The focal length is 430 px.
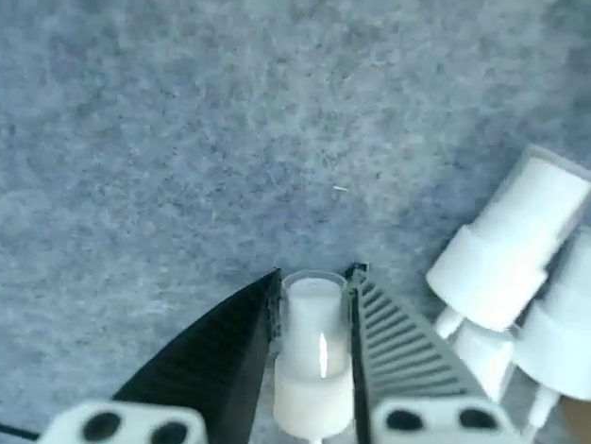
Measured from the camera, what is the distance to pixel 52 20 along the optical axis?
9.6 cm

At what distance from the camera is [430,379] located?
0.283 feet

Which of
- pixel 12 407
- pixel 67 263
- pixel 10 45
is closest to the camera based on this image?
pixel 10 45

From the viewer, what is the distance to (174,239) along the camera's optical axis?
114 mm

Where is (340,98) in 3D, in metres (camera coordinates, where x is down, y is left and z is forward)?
(-0.028, -0.010, 0.097)

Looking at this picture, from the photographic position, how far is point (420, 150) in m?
0.100

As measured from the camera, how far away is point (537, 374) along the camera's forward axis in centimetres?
10.7

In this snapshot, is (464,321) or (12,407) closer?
(464,321)

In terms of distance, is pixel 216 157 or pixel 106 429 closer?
pixel 106 429

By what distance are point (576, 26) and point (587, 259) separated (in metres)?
0.050

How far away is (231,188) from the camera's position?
107mm

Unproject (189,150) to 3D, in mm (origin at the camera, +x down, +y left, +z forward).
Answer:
(-17, 26, 104)

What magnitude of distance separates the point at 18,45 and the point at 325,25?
7.1 centimetres

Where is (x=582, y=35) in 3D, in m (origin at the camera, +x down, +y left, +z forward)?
(-0.039, -0.060, 0.088)

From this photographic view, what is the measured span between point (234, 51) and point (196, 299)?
67mm

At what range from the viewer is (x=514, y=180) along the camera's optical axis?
0.098m

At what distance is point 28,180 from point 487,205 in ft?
0.380

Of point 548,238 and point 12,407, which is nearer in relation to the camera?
point 548,238

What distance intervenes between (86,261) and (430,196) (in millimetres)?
94

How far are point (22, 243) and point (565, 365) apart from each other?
144 millimetres

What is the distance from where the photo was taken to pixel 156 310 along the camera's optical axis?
4.85 inches

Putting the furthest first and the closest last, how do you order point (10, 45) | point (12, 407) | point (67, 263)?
point (12, 407)
point (67, 263)
point (10, 45)

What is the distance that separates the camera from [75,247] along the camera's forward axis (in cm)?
11.7
